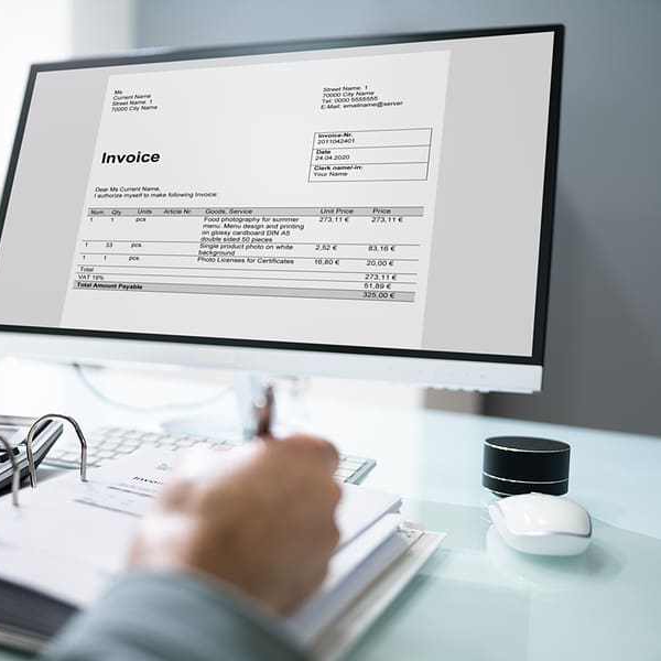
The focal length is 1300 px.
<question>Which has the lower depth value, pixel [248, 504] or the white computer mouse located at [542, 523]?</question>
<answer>pixel [248, 504]</answer>
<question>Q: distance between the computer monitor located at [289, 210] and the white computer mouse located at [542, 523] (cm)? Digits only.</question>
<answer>39.6</answer>
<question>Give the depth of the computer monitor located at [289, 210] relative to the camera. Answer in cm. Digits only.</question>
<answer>128.1</answer>
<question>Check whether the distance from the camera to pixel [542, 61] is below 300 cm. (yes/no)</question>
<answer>Yes.</answer>
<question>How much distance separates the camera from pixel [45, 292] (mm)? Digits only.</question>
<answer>1369</answer>
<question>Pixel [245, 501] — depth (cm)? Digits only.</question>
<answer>83.3</answer>
